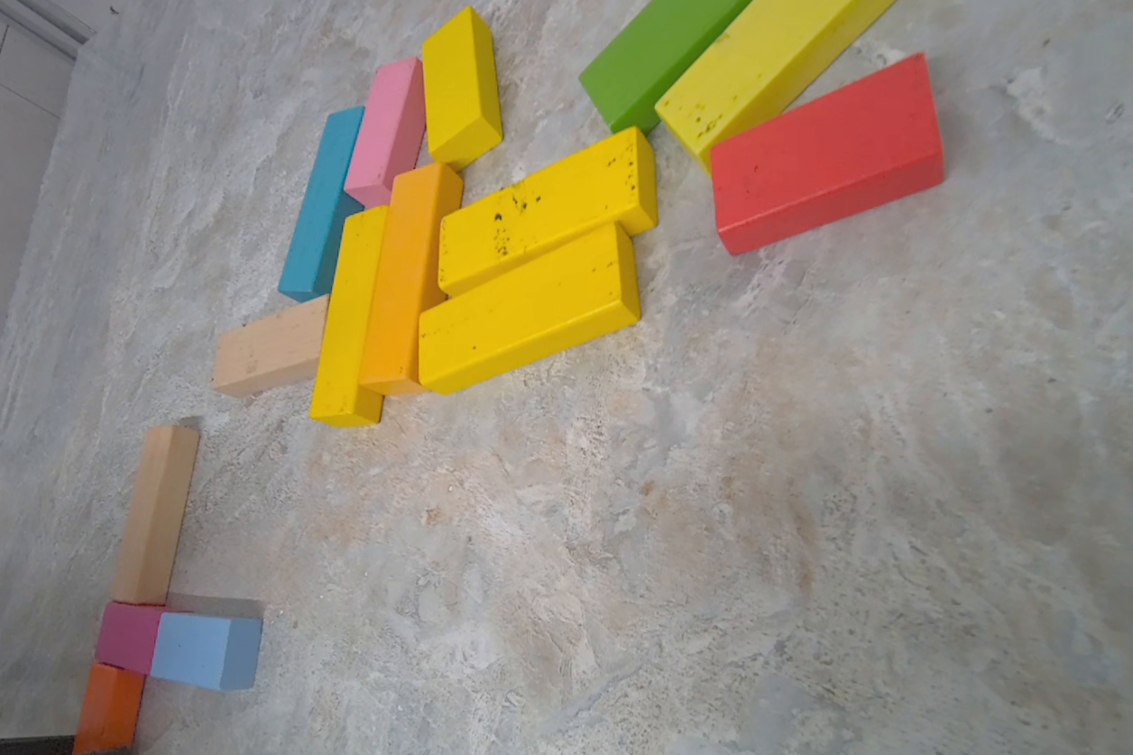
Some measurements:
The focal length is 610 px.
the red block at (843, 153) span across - 3.3 centimeters
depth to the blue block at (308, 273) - 29.3 centimeters
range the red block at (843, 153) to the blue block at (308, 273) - 24.5 centimeters
